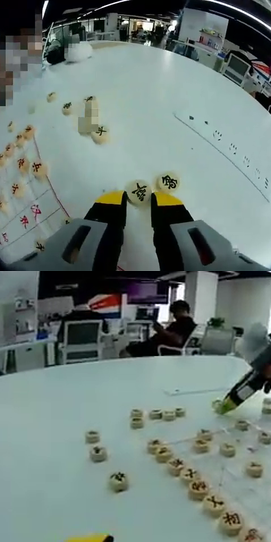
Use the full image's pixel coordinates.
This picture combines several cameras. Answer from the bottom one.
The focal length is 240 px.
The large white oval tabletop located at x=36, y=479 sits 30.4 cm from the camera.
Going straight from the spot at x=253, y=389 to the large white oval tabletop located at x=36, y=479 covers 39.9 cm.
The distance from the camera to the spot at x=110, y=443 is 39.1 cm.
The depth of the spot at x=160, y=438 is 40.2 cm.
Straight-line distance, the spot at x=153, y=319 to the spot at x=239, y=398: 307.9 cm.
